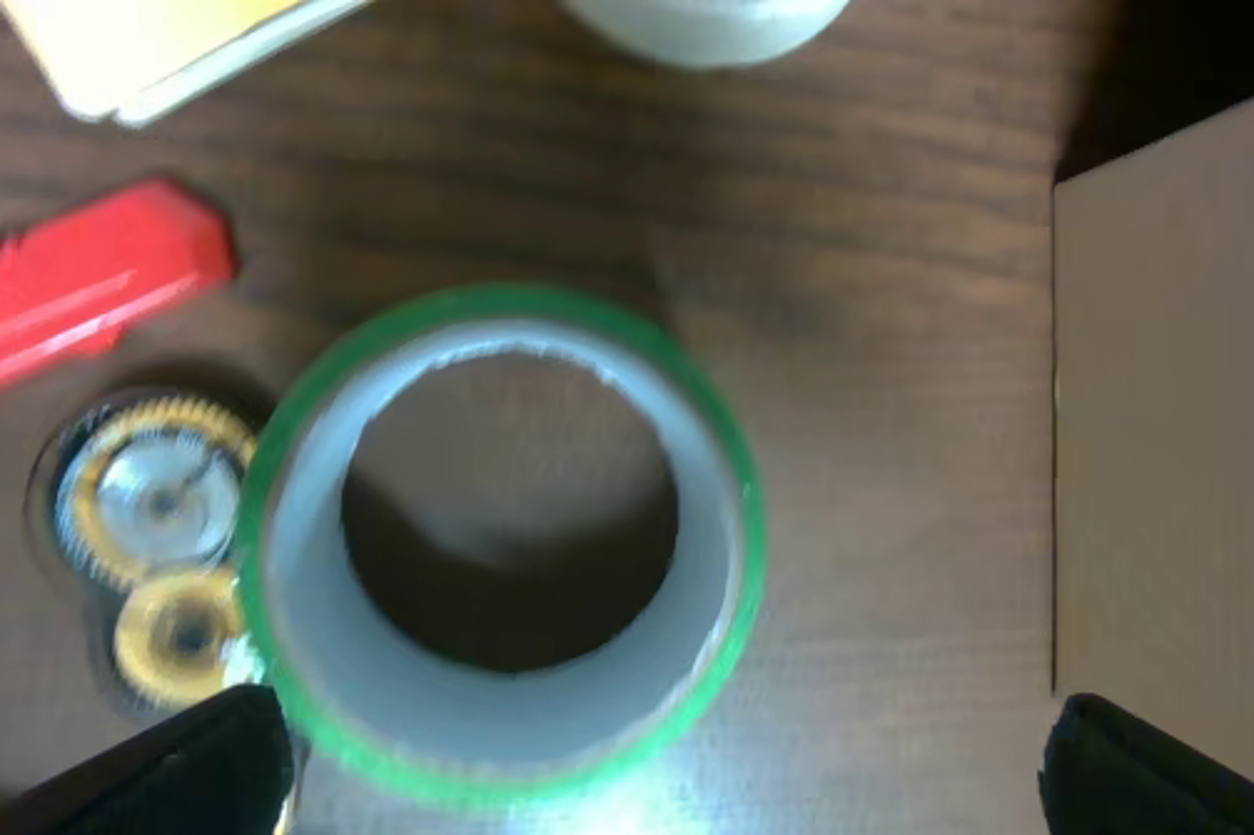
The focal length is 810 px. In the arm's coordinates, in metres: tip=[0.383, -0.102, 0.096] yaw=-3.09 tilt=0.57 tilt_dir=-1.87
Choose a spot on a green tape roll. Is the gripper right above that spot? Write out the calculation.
Green tape roll: pixel (469, 736)
Going straight down, the gripper lands at: (574, 623)
Error right in the image ≈ -0.022 m
Error up in the image ≈ -0.010 m
Image right, in the arm's axes = (cos(yaw), sin(yaw)) = (cos(-3.09), sin(-3.09)) = (-0.999, -0.052)
Image up, in the arm's axes = (-sin(yaw), cos(yaw)) = (0.052, -0.999)
Move = error right × image right + error up × image up = -0.022 × (-0.999, -0.052) + (-0.010) × (0.052, -0.999) = (0.021, 0.011) m
Target = tip + move = (0.383, -0.102) + (0.021, 0.011) = (0.404, -0.091) m
Length of the move = √(0.021² + 0.011²) = 0.024 m
Lined up (within 0.02 m)? 0.024 ≥ 0.02, so no
